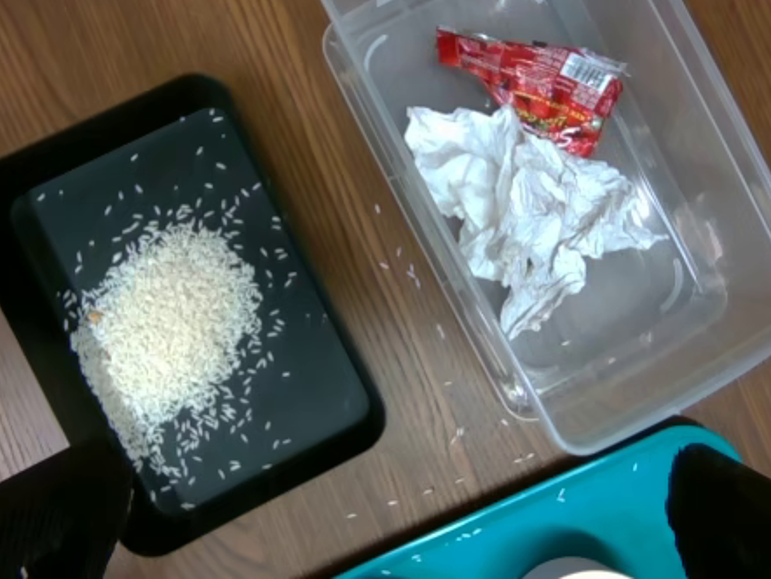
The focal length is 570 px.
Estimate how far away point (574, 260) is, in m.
0.397
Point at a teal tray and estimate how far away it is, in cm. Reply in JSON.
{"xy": [592, 515], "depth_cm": 41.7}
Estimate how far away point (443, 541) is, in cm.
40.5
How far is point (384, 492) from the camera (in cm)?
40.7
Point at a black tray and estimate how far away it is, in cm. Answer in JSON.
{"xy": [320, 407], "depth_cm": 40.3}
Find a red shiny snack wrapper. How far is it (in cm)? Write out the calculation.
Location: (560, 84)
Opposite edges: (438, 48), (609, 113)
Span in the image = √((609 − 438)² + (113 − 48)²) = 183 px
True span ≈ 12.7 cm
Depth = focal length × true span ÷ span in the image = 570 × 12.7 ÷ 183 = 39.6 cm
